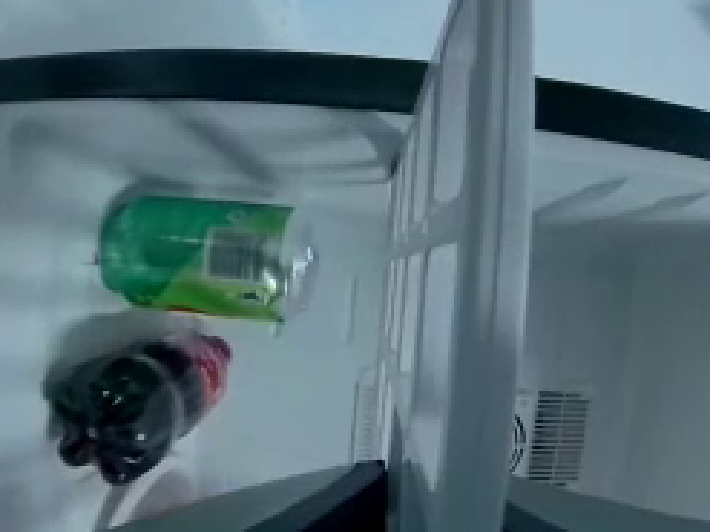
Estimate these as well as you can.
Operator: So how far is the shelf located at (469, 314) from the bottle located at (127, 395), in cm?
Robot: around 18.8 centimeters
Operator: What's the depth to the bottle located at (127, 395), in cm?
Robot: around 17.7 centimeters
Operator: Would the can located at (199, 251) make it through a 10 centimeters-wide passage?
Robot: yes
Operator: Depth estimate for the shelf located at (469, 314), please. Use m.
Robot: around 0.061 meters
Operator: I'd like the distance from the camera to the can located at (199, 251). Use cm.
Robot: around 20.7 centimeters
